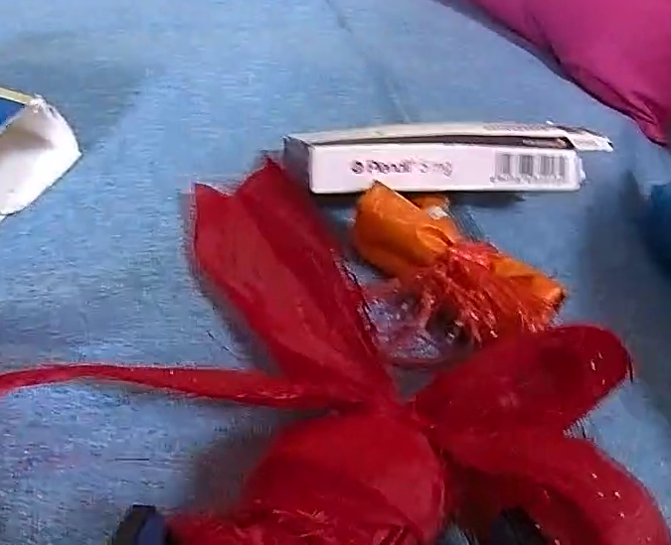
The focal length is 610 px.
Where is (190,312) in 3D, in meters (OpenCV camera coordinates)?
(-0.042, 0.011, 0.173)

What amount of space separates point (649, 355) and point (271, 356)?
0.147 meters

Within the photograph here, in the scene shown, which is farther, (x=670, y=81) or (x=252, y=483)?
(x=670, y=81)

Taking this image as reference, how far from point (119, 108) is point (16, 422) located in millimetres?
151

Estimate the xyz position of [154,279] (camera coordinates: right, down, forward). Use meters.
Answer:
(-0.054, 0.001, 0.179)

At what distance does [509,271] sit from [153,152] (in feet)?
0.450

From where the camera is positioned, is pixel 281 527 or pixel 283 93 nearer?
pixel 281 527

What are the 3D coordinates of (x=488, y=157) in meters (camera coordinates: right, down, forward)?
(0.052, -0.041, 0.204)

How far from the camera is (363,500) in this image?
0.109 metres

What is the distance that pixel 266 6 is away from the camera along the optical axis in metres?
0.354

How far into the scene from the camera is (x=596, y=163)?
1.029ft

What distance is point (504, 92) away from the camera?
34.4 centimetres

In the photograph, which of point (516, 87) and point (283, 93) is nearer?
point (283, 93)

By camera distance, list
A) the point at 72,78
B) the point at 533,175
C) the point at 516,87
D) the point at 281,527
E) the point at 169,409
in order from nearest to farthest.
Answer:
1. the point at 281,527
2. the point at 169,409
3. the point at 533,175
4. the point at 72,78
5. the point at 516,87

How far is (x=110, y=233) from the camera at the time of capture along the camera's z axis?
7.45 inches

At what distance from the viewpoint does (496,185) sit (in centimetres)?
20.7

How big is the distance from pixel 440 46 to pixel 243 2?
0.127 metres

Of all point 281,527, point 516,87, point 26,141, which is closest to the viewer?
point 281,527

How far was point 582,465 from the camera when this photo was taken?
0.108m

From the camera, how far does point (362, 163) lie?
0.191 m

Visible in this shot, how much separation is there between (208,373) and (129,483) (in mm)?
37

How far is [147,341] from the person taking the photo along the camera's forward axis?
0.533 feet

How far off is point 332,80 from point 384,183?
0.119m
